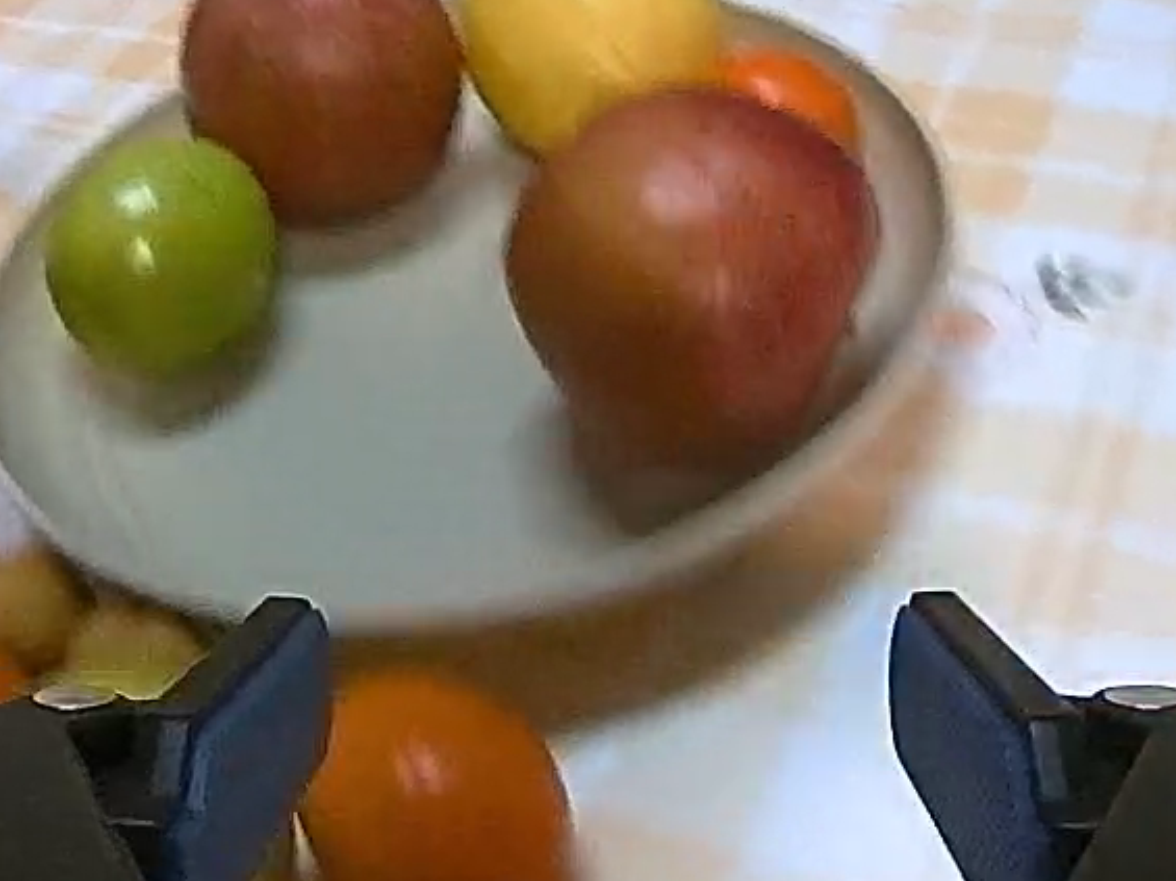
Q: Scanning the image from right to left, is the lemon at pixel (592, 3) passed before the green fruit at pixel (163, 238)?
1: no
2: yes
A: 2
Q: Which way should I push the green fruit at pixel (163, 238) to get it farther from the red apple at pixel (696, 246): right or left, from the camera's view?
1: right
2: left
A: 2
